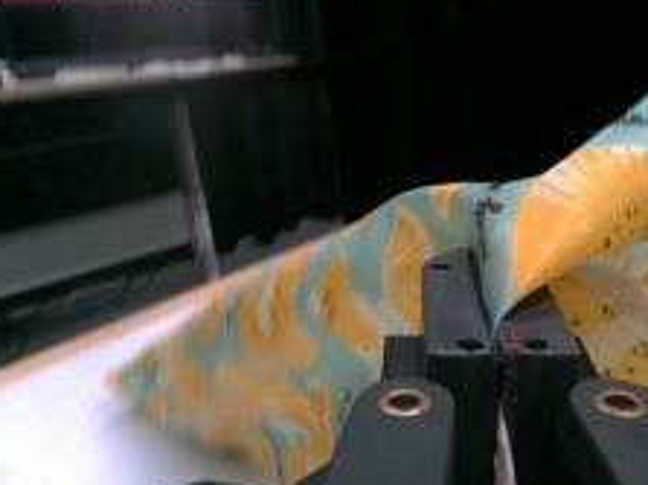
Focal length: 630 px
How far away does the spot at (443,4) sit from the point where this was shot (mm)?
1430

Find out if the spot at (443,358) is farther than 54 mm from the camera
yes

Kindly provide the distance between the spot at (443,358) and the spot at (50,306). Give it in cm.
213.6

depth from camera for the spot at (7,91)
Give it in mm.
1152

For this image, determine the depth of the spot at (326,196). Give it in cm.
256.6

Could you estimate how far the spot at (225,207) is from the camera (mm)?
2326

